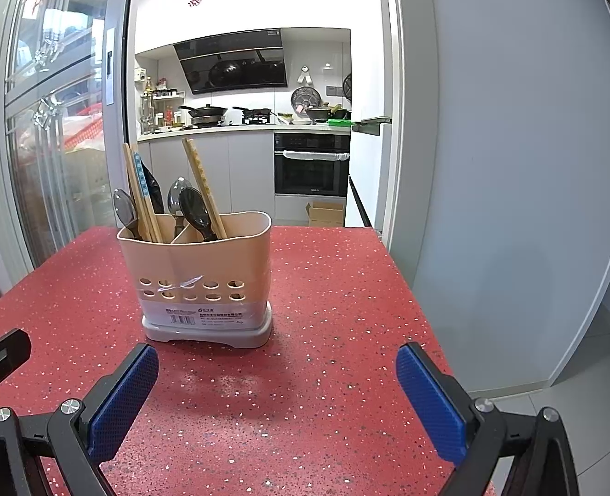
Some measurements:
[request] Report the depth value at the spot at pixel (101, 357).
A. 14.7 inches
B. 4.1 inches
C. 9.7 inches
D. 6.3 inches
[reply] C
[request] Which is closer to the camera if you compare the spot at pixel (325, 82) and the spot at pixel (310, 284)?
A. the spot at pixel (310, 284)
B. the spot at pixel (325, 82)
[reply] A
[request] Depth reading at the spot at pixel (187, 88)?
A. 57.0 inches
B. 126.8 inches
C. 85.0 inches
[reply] C
